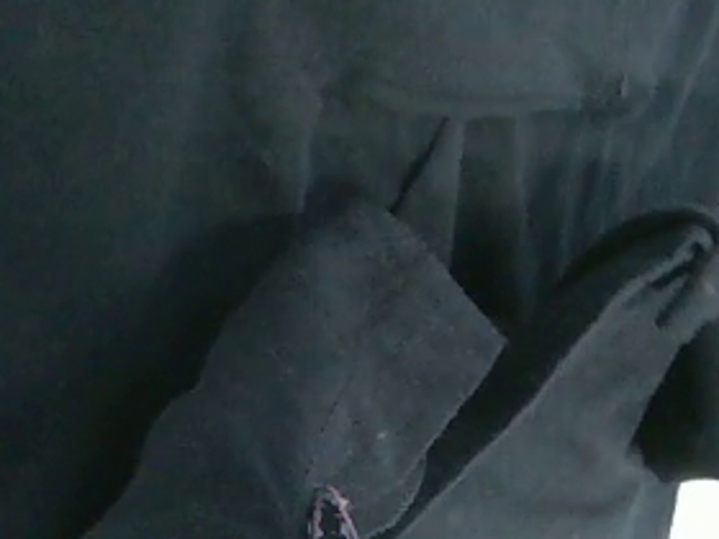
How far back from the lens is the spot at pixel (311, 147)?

8 inches

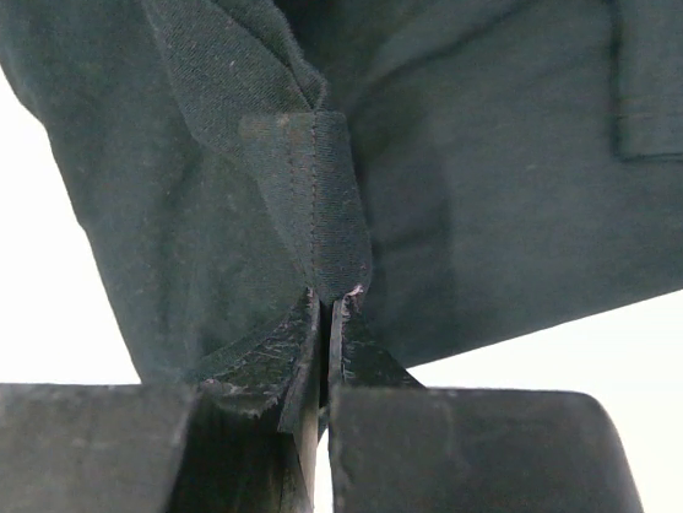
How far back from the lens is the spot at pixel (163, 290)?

8 inches

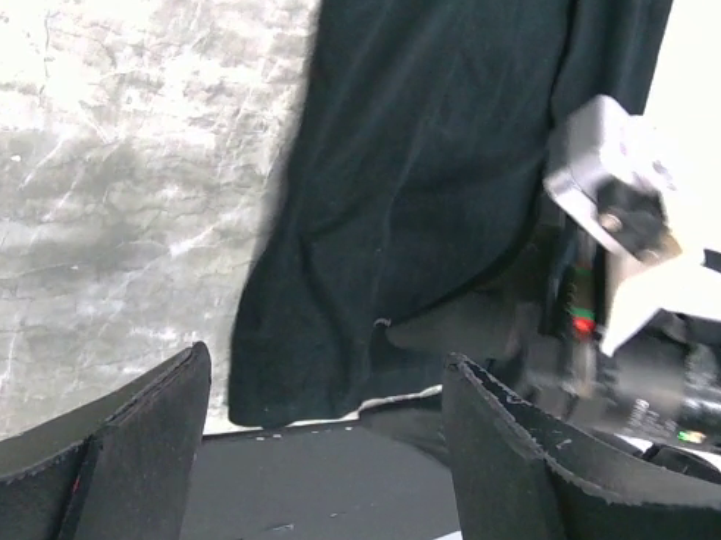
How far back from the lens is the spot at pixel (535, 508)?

3 inches

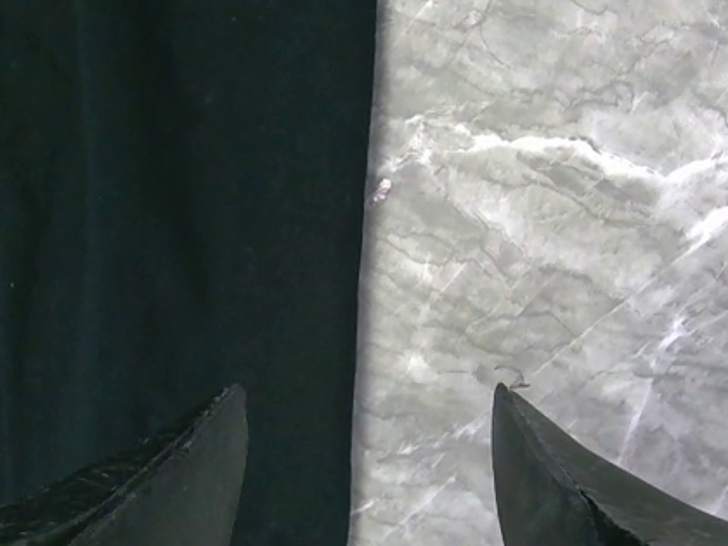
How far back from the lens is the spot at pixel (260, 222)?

8 inches

